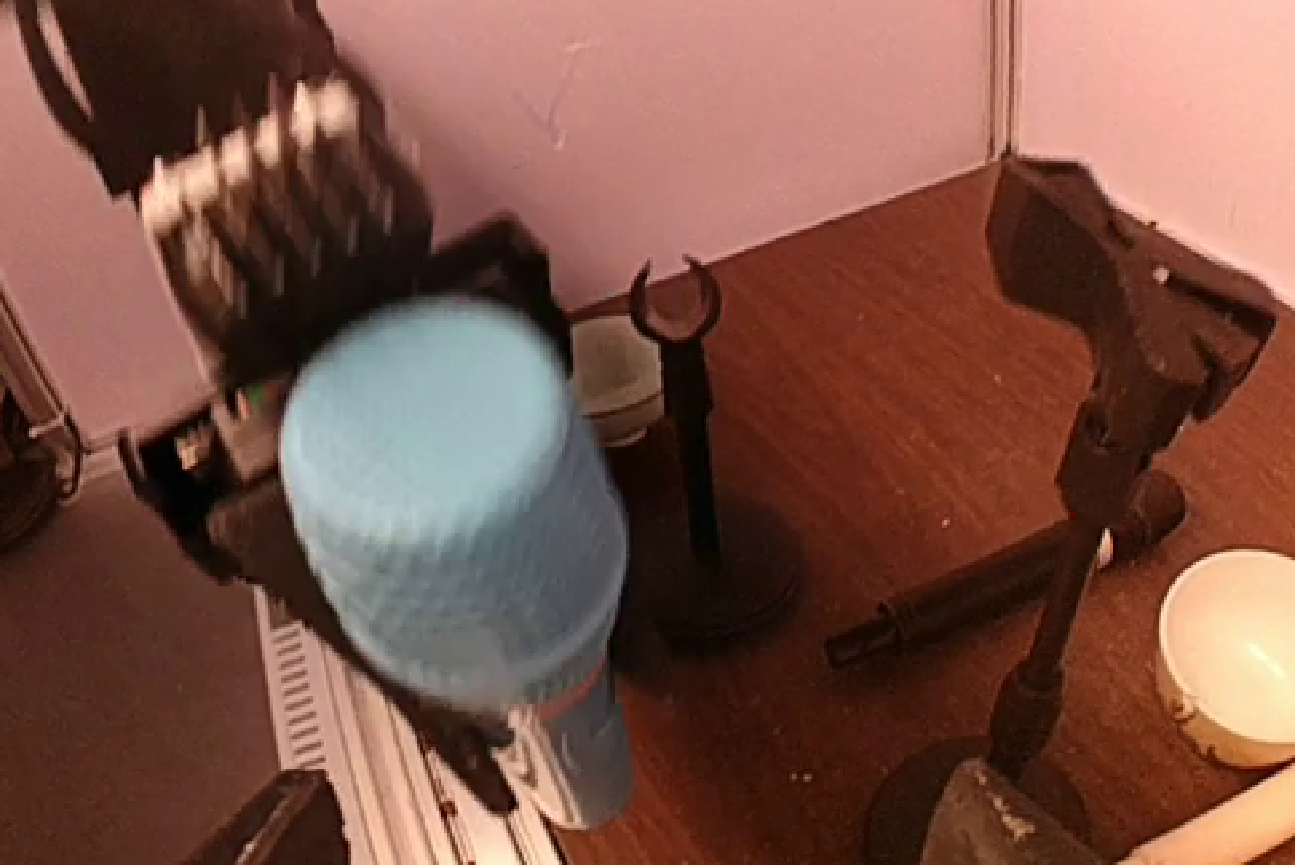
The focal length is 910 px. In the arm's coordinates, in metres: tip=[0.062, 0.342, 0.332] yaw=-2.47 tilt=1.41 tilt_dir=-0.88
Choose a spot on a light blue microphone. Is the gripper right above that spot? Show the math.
Light blue microphone: at (448, 480)
Going straight down, the gripper lands: below the image
Gap right in the image ≈ -0.015 m
Gap up in the image ≈ 0.025 m
Image right, in the arm's axes = (cos(yaw), sin(yaw)) = (cos(-2.47), sin(-2.47)) = (-0.783, -0.622)
Image up, in the arm's axes = (-sin(yaw), cos(yaw)) = (0.622, -0.783)
Move = gap right × image right + gap up × image up = -0.015 × (-0.783, -0.622) + 0.025 × (0.622, -0.783) = (0.027, -0.010) m
Target = tip + move = (0.062, 0.342) + (0.027, -0.010) = (0.089, 0.332) m
Length of the move = √(0.027² + (-0.010)²) = 0.029 m
Lined up (within 0.02 m)? 0.029 ≥ 0.02, so no
